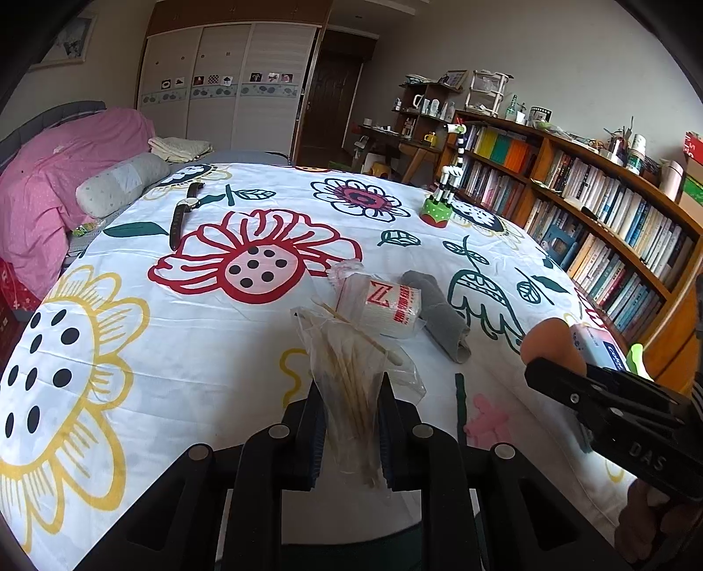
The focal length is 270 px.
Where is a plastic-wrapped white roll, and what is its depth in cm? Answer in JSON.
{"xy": [387, 308], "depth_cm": 17.7}
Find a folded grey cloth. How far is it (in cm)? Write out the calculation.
Pixel: (440, 316)
Endpoints: (424, 324), (451, 305)
Span in the image = sqrt((451 - 424)^2 + (324 - 305)^2) = 33 px
Actual span: about 2.6 cm
Depth = focal length * actual span / span in the image = 270 * 2.6 / 33 = 21.3 cm
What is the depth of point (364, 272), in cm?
24.9
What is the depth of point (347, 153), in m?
3.809
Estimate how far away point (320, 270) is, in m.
0.237
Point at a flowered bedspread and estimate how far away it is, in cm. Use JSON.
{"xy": [132, 334], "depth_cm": 14.4}
